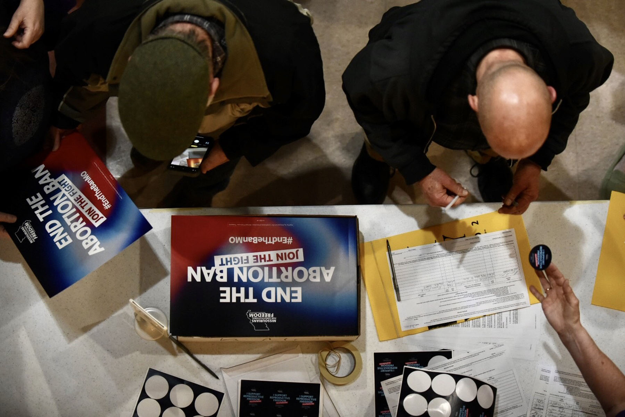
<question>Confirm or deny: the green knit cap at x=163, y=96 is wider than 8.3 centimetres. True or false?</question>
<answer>true</answer>
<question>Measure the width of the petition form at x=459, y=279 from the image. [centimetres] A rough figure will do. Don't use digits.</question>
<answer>eighteen centimetres</answer>
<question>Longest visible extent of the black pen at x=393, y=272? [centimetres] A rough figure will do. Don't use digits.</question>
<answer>fourteen centimetres</answer>
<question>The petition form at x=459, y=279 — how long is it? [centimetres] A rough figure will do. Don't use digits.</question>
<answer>twenty-eight centimetres</answer>
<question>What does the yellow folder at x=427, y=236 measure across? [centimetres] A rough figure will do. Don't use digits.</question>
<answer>twenty-three centimetres</answer>
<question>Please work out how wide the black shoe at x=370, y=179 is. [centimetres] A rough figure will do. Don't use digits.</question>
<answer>twelve centimetres</answer>
